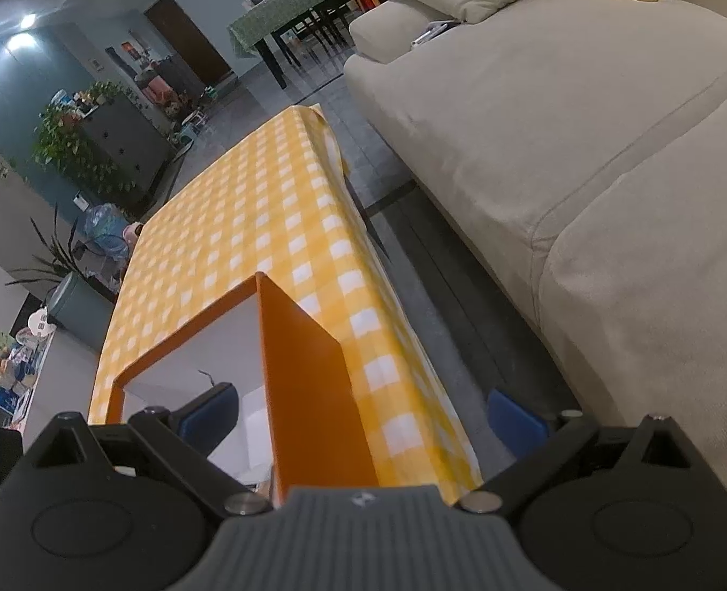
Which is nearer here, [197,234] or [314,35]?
[197,234]

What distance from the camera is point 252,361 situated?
367mm

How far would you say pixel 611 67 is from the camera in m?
0.399

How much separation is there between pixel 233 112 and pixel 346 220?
3.552 m

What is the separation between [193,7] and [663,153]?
520.7cm

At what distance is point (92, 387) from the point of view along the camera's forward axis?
158.5 cm

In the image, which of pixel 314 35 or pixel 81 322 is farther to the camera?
pixel 314 35

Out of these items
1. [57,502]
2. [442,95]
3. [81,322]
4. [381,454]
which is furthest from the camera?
[81,322]

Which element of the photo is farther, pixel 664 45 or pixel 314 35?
pixel 314 35

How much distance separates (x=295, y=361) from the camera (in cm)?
27.5

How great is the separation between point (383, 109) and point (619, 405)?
29.12 inches

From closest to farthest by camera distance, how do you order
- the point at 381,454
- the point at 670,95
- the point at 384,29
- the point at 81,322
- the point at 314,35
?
the point at 381,454 < the point at 670,95 < the point at 384,29 < the point at 81,322 < the point at 314,35

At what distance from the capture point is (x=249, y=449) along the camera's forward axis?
1.161ft

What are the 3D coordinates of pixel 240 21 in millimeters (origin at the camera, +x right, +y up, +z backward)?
(-953, 2107, -2451)

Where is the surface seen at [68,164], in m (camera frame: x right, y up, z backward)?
(-2.208, 0.973, -2.273)

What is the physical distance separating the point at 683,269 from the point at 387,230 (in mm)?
980

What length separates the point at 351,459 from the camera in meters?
0.261

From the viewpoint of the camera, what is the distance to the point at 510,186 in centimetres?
42.7

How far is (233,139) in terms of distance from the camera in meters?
2.782

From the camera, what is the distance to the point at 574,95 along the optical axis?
0.412m

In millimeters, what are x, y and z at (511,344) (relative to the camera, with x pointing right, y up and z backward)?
(299, -99, -769)

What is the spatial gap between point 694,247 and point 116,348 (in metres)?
0.879

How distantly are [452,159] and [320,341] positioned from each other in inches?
13.93
